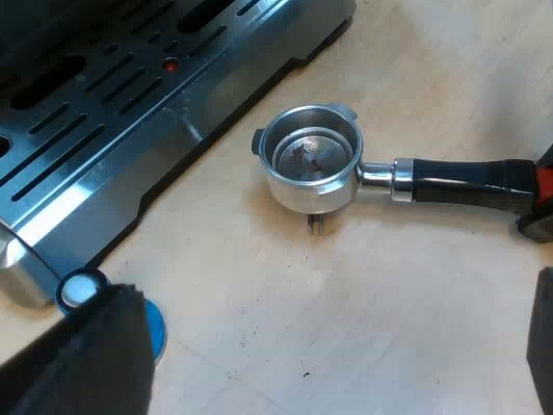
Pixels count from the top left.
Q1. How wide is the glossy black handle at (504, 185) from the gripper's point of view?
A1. ~24 millimetres.

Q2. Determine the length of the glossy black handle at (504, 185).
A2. ~69 millimetres.

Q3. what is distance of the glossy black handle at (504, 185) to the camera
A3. ~361 millimetres.

